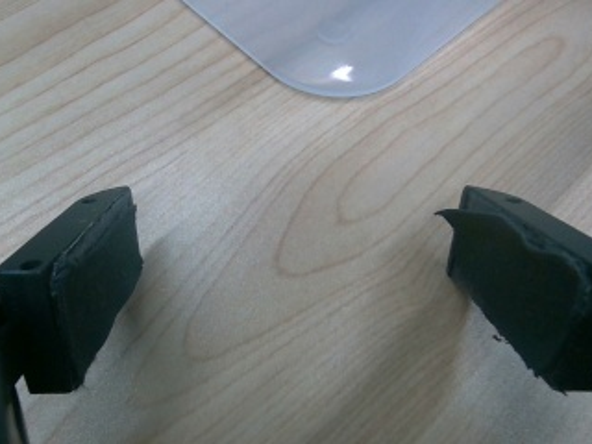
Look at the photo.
### Need depth of point x=428, y=333 from the camera. (Unit: inches)
3.9 inches

### which of point x=269, y=24 and point x=472, y=411 does the camera see from farther away
Point x=269, y=24

### Is point x=326, y=145 set back farther from the camera than point x=470, y=283?
Yes

### Depth check: is point x=480, y=339 in front of point x=528, y=71 from the camera's point of view?
Yes

